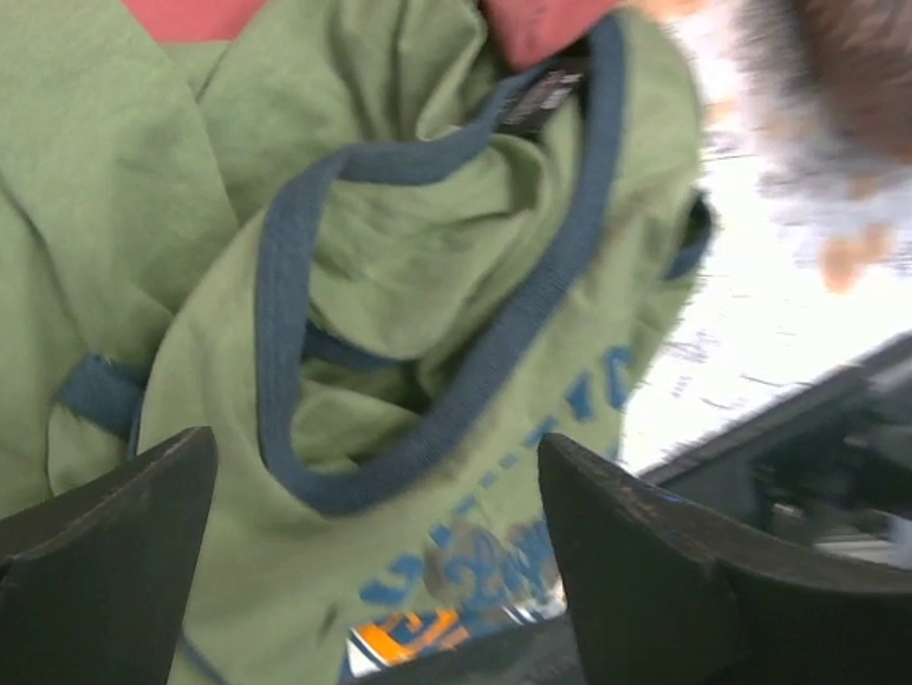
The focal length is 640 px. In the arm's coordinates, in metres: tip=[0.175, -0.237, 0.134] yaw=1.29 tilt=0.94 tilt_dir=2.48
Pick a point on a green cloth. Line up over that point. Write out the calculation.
Green cloth: at (80, 176)
Going straight down, the gripper lands at: (295, 422)
Error right in the picture ~ -0.061 m
Error up in the picture ~ 0.072 m
Picture right, in the arm's axes = (cos(yaw), sin(yaw)) = (cos(1.29), sin(1.29)) = (0.277, 0.961)
Picture up, in the arm's axes = (-sin(yaw), cos(yaw)) = (-0.961, 0.277)
Move = error right * picture right + error up * picture up = -0.061 * (0.277, 0.961) + 0.072 * (-0.961, 0.277) = (-0.086, -0.039) m
Goal = tip + move = (0.175, -0.237) + (-0.086, -0.039) = (0.089, -0.276) m
Distance to move = sqrt((-0.086)**2 + (-0.039)**2) = 0.094 m
Lined up to begin with (within 0.02 m)? 0.094 >= 0.02, so no
